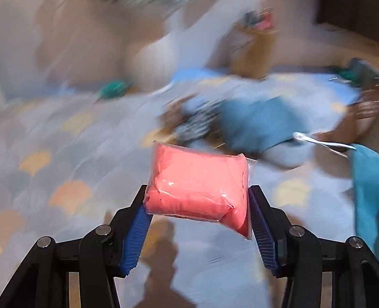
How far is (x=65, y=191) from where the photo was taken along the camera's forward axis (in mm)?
222

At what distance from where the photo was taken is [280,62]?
1.697 feet

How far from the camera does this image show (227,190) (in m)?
0.096

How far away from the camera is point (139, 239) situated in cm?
9.0

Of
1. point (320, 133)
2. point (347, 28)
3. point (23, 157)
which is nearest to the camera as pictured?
point (23, 157)

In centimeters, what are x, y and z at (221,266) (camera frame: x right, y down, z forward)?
(2.8, 10.7, 17.7)

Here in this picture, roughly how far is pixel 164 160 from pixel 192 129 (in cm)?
15.5

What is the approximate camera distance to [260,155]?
0.275m

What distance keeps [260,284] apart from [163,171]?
0.504ft

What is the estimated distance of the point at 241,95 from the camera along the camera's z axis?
1.203 ft

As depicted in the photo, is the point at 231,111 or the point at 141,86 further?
the point at 141,86

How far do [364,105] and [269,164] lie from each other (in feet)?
0.620

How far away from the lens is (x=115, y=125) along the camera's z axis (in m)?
0.303

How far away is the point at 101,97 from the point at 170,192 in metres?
0.322

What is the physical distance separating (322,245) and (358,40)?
864 mm

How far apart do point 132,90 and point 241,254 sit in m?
0.328

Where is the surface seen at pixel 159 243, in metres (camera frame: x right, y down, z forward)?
(-0.030, 0.088, 0.192)

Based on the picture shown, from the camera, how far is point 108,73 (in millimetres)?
405

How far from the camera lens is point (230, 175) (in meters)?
0.101

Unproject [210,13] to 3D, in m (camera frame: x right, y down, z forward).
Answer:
(0.041, -0.293, 0.371)

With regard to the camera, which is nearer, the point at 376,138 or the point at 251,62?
the point at 376,138

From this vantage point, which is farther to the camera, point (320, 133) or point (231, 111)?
point (320, 133)

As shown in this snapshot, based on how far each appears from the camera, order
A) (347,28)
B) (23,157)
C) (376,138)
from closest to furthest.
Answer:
(376,138), (23,157), (347,28)
